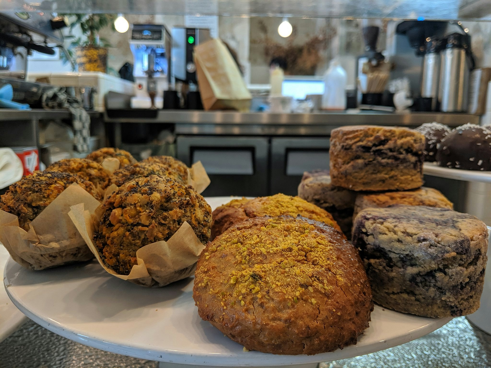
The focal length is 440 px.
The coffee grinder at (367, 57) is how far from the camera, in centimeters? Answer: 259.1
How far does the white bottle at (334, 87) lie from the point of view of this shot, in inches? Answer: 92.2
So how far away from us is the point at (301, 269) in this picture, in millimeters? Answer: 688
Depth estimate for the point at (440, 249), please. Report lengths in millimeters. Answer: 711
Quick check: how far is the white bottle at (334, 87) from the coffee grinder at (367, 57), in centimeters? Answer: 42.1
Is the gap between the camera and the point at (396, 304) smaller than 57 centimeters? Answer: No
